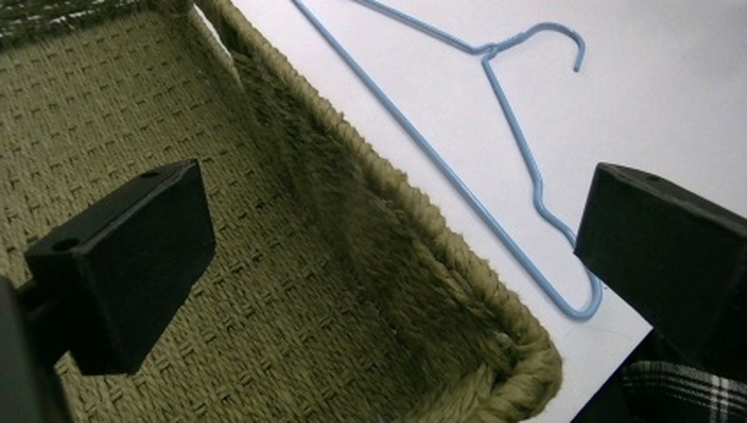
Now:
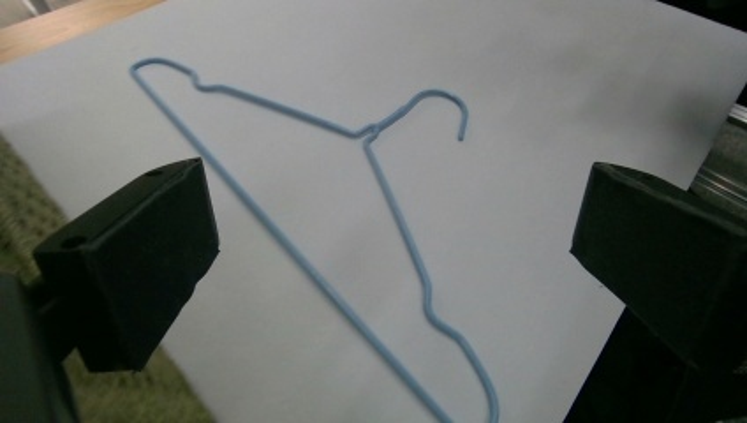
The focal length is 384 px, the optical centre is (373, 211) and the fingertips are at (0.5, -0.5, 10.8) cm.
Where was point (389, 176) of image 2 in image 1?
[506, 90]
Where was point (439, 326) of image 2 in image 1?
[548, 219]
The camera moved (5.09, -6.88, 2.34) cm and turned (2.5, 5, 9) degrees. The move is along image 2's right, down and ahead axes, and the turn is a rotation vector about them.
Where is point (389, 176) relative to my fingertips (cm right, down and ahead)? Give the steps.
Match in image 1: (506, 90)
Lens distortion: small
With the camera's turn undone = (506, 90) rotated by (-2.5, -5, -9) degrees = (450, 95)
Shift in y = 95 − 176 = -81 px
Pixels from centre = 95 − 211 = -116 px
Depth = (focal length × move down − pixels from centre × move ahead) / shift = (384 × (-6.88) − (-116) × 2.34) / (-81) = (-2641.92 − (-271.44)) / (-81) = -2370.48 / (-81) = 29.3 cm
Right of the camera = (x − centre x) × depth / focal length = (389 − 373) × 29.3 / 384 = 1.2 cm
Down from the camera = (y − centre y) × depth / focal length = (176 − 211) × 29.3 / 384 = -2.7 cm
From the fingertips = (right, down, depth) − fingertips = (1.2, -2.7, 29.3) − (0.5, -0.5, 10.8) = (0.7, -2.2, 18.5) cm
Would closing now pinch that exact spot? no
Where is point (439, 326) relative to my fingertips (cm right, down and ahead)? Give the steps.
Match in image 1: (548, 219)
Lens distortion: small
With the camera's turn undone = (548, 219) rotated by (-2.5, -5, -9) degrees = (510, 211)
Shift in y = 211 − 326 = -115 px
Pixels from centre = 211 − 211 = 0 px
Depth = (focal length × move down − pixels from centre × move ahead) / shift = (384 × (-6.88) − 0 × 2.34) / (-115) = (-2641.92 − 0) / (-115) = -2641.92 / (-115) = 23.0 cm
Right of the camera = (x − centre x) × depth / focal length = (439 − 373) × 23.0 / 384 = 4.0 cm
Down from the camera = (y − centre y) × depth / focal length = (326 − 211) × 23.0 / 384 = 6.9 cm
From the fingertips = (right, down, depth) − fingertips = (4.0, 6.9, 23.0) − (0.5, -0.5, 10.8) = (3.5, 7.4, 12.2) cm
Would closing now pinch that exact spot? no
